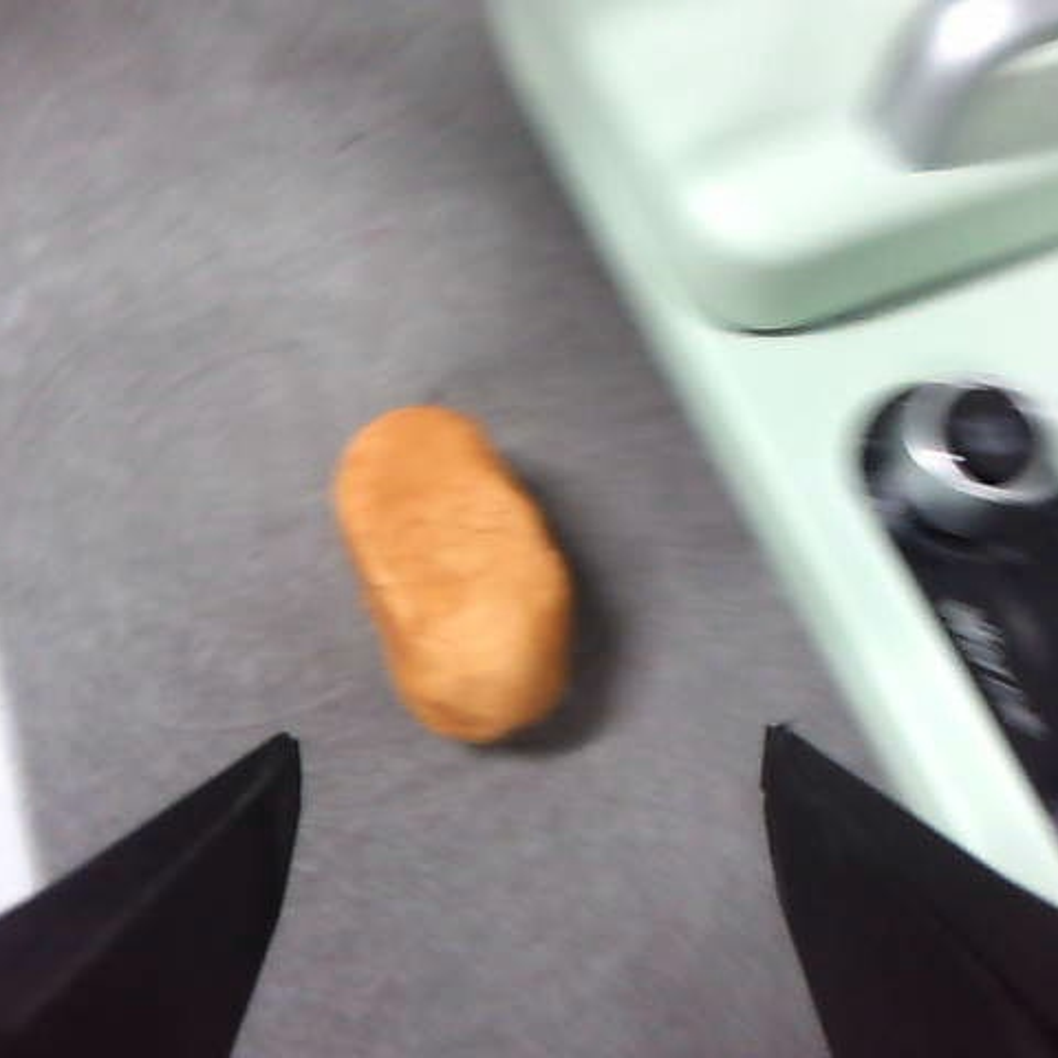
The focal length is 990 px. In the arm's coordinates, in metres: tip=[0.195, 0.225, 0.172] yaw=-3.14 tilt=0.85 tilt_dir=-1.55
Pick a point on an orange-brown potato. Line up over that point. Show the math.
Orange-brown potato: at (463, 578)
Going straight down, the gripper lands at: (536, 906)
Error right in the picture: about -0.018 m
Error up in the picture: about 0.069 m
Picture right, in the arm's axes = (cos(yaw), sin(yaw)) = (cos(-3.14), sin(-3.14)) = (-1.000, -0.002)
Picture up, in the arm's axes = (-sin(yaw), cos(yaw)) = (0.002, -1.000)
Move = error right * picture right + error up * picture up = -0.018 * (-1.000, -0.002) + 0.069 * (0.002, -1.000) = (0.018, -0.069) m
Target = tip + move = (0.195, 0.225) + (0.018, -0.069) = (0.213, 0.156) m
Length of the move = sqrt(0.018^2 + (-0.069)^2) = 0.071 m
Lined up before the move (within 0.02 m)? 0.071 >= 0.02, so no
